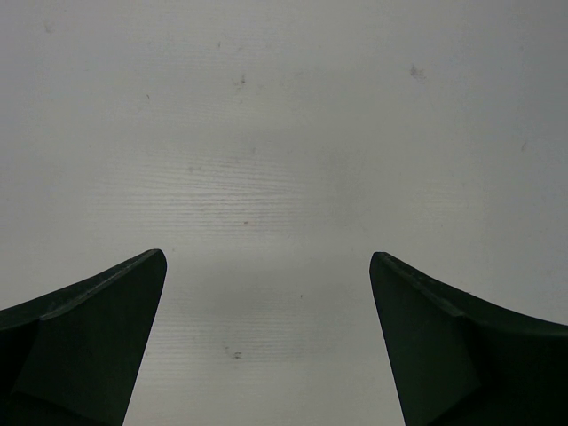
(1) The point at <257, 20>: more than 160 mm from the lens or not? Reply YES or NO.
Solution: YES
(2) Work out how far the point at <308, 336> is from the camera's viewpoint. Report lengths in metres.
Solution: 0.349 m
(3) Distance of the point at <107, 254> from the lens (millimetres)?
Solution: 326 mm
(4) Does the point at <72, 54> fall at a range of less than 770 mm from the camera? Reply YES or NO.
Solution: YES
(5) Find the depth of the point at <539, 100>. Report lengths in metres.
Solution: 0.402 m
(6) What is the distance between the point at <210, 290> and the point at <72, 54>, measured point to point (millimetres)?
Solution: 264 mm
